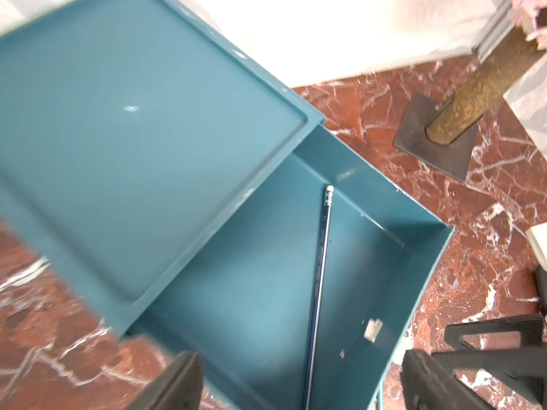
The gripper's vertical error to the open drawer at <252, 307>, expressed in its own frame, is 0.07 metres down.
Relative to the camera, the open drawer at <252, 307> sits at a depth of 0.22 metres.
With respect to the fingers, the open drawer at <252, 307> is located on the left.
